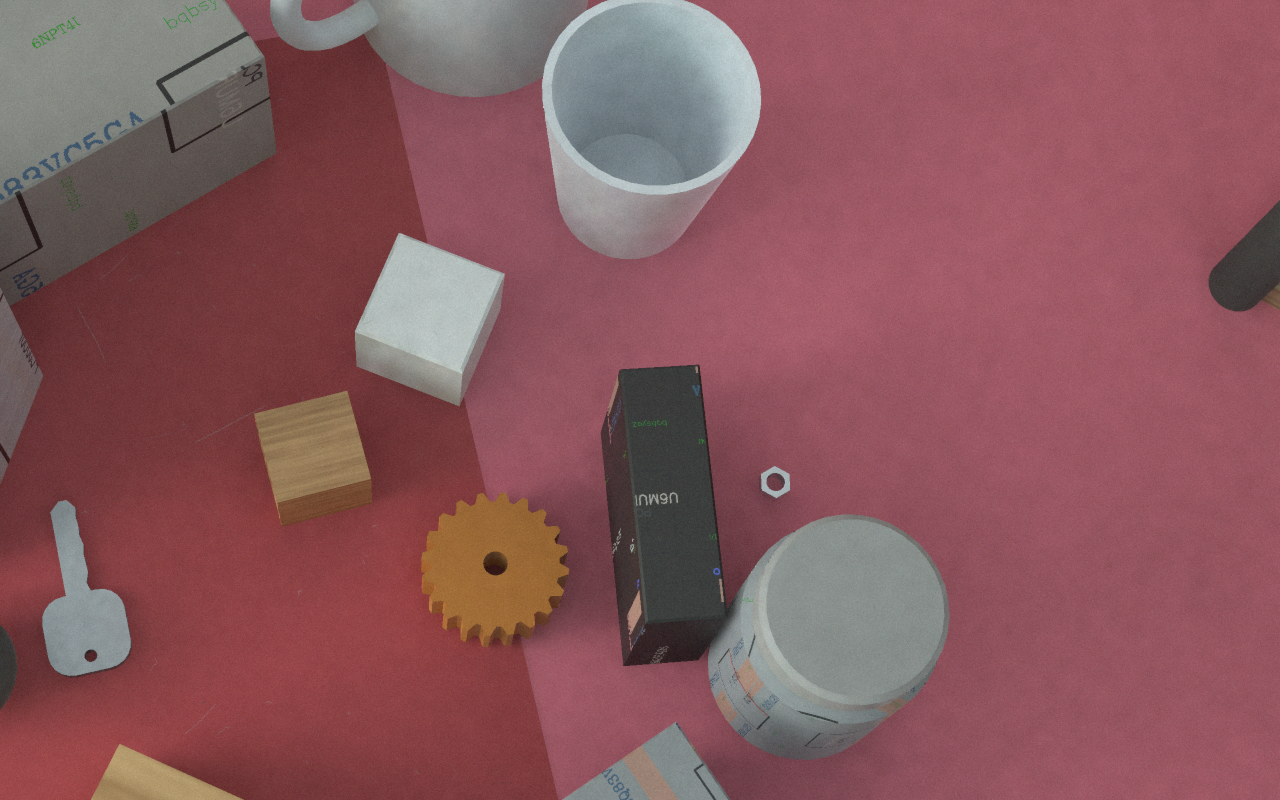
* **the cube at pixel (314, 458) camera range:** 69.2 cm.
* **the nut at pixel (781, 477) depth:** 73.5 cm.
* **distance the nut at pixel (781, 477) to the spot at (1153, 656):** 13.8 cm.
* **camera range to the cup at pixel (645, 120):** 75.8 cm.
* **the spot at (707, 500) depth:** 66.2 cm.
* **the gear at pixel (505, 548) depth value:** 70.2 cm.
